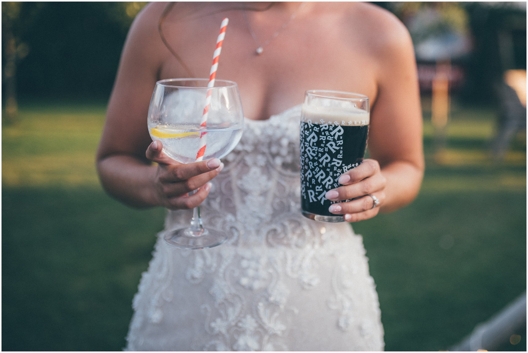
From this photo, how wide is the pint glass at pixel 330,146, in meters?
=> 0.079 meters
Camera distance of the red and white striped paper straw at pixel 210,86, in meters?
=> 0.780 meters
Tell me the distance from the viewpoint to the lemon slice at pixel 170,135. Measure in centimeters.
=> 76.3 centimeters
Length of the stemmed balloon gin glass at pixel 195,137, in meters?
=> 0.197 meters
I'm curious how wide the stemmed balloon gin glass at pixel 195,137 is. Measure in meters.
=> 0.105 meters
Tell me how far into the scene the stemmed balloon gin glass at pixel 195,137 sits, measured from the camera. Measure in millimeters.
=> 767 millimeters
